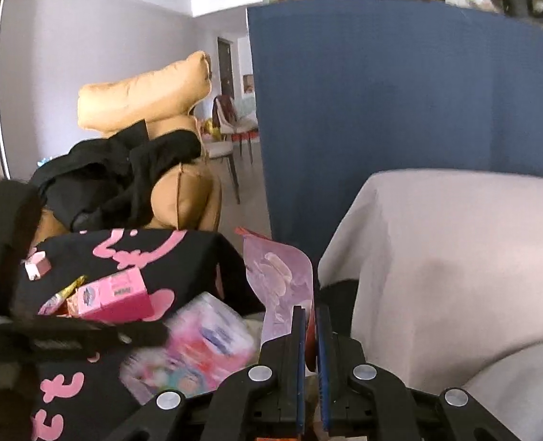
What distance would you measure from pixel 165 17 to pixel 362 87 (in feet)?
13.96

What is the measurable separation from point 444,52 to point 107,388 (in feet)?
2.02

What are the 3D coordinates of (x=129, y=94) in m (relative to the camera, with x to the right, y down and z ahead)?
(-0.610, -0.533, 1.059)

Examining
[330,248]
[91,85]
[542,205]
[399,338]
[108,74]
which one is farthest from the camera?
[108,74]

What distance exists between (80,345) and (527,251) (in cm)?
30.2

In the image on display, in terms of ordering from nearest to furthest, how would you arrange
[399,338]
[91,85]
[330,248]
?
[399,338], [330,248], [91,85]

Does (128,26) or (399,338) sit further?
(128,26)

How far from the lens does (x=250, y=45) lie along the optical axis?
0.38 m

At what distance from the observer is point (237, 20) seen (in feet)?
13.72

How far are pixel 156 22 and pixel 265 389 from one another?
4349 millimetres

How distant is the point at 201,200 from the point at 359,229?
0.41 metres

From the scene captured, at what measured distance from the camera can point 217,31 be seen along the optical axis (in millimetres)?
4571

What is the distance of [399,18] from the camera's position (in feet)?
1.02

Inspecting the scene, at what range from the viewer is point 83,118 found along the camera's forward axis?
3.513 feet

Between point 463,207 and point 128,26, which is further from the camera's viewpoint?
point 128,26

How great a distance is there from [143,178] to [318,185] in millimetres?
466

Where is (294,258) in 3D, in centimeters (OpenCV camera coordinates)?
(1.0, 1.7, 13.4)

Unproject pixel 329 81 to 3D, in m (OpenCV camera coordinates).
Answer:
(0.077, -0.198, 0.377)

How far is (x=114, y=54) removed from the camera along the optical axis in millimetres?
2513

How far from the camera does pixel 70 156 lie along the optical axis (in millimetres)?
799

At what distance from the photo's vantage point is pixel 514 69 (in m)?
0.28

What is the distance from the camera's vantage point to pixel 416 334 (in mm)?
173

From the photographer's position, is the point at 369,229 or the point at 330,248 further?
the point at 330,248
